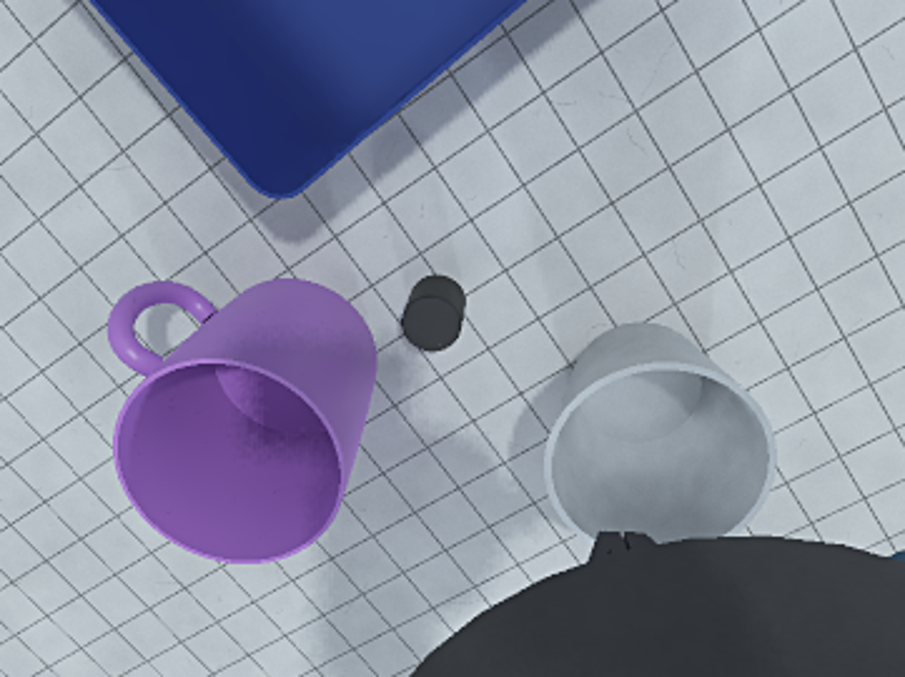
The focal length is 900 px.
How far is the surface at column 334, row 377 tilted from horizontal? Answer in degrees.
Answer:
88 degrees
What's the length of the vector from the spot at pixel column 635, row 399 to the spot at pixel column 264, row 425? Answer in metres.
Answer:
0.18 m
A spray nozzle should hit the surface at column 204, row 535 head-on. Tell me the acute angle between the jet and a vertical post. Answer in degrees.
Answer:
89 degrees
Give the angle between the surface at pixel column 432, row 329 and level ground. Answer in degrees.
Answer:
0 degrees
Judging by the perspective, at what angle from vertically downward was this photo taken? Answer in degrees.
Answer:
22 degrees
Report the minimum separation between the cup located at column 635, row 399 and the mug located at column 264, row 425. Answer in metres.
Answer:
0.07 m
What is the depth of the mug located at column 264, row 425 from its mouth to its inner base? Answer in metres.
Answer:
0.10 m
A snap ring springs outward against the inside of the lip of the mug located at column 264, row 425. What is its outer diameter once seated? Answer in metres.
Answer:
0.08 m
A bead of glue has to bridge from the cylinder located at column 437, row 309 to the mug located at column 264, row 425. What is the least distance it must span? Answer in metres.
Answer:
0.02 m
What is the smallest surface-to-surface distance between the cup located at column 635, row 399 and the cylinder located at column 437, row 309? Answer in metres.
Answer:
0.05 m
